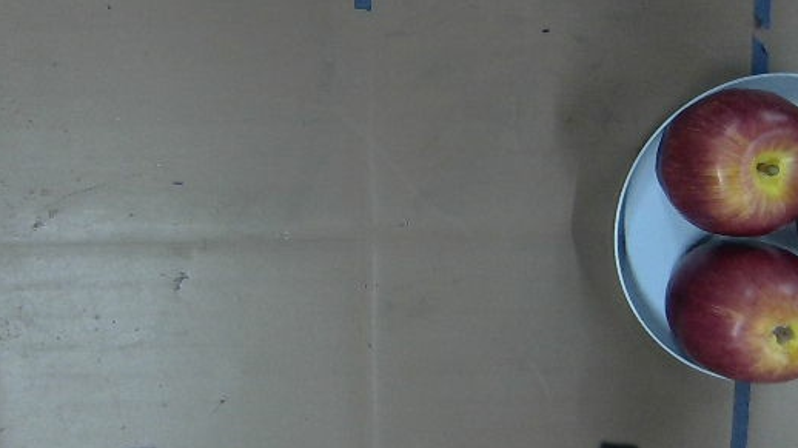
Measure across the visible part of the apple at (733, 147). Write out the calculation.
Physical size ≈ 7.6 cm
Edges: (733, 90), (733, 234)
Size in the image = 234 − 90 = 144 px
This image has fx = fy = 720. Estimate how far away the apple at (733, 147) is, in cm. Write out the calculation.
Distance = focal length × physical size / size in the image = 720 × 7.6 / 144 = 38.0 cm
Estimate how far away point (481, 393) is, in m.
0.450
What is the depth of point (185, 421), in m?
0.456
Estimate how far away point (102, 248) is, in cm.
44.5
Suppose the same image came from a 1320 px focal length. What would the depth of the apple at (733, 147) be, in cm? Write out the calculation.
Distance = focal length × physical size / size in the image = 1320 × 7.6 / 144 = 69.7 cm
